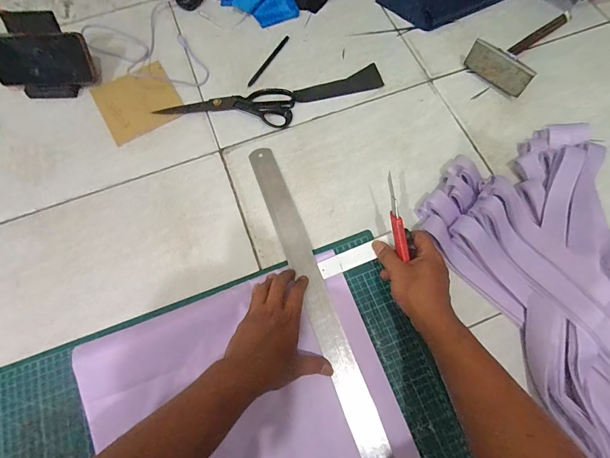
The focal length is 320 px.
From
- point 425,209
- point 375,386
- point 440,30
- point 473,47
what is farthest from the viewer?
point 440,30

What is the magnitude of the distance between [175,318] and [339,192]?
30.0cm

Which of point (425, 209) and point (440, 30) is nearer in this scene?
point (425, 209)

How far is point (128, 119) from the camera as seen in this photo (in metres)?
0.554

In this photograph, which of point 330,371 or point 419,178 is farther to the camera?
point 419,178

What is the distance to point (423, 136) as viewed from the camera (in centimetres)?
53.3

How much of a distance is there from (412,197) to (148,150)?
44.6 cm

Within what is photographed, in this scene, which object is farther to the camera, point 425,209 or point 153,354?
point 425,209

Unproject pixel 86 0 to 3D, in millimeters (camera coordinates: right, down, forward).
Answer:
(-452, -473, 655)

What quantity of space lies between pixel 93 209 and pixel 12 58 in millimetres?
314

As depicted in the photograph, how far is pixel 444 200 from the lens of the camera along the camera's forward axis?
0.467 meters

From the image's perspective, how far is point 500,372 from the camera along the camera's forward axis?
284mm

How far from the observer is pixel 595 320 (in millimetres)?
395

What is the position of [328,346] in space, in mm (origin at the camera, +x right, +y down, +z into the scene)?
(32, 156, 419)

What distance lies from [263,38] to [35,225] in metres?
0.509

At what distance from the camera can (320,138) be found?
1.767ft

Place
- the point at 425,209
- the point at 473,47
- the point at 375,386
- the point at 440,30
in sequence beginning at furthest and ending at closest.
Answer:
the point at 440,30 → the point at 473,47 → the point at 425,209 → the point at 375,386

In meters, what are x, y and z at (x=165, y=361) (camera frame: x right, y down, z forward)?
(-0.178, 0.169, 0.403)

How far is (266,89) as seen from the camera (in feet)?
1.852

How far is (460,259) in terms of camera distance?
1.472 feet

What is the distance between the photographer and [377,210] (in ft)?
1.601

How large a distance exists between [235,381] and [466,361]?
22.5 centimetres

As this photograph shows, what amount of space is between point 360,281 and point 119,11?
0.703 meters
